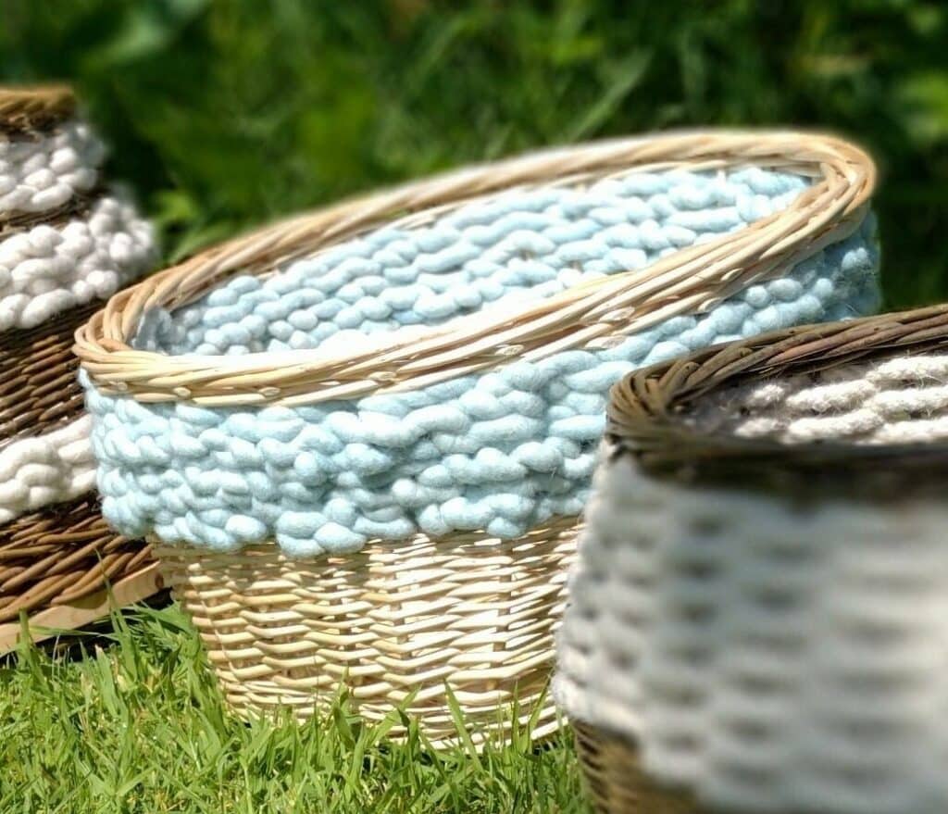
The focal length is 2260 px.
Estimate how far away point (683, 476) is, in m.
0.898
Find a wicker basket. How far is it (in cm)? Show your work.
Pixel: (429, 571)
Endpoints: (184, 606), (827, 139)
Span in the image = sqrt((827 - 184)^2 + (606 - 139)^2) = 795 px
Actual span: about 41.9 cm
Depth = focal length * actual span / span in the image = 2260 * 41.9 / 795 = 119.1 cm
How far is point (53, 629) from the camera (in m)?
1.336
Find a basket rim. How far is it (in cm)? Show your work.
Pixel: (502, 323)
Endpoints: (86, 369), (871, 181)
Span in the image = sqrt((871 - 86)^2 + (369 - 181)^2) = 807 px
Actual span: about 42.1 cm
Depth = focal length * actual span / span in the image = 2260 * 42.1 / 807 = 117.9 cm
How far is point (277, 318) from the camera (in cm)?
144.2
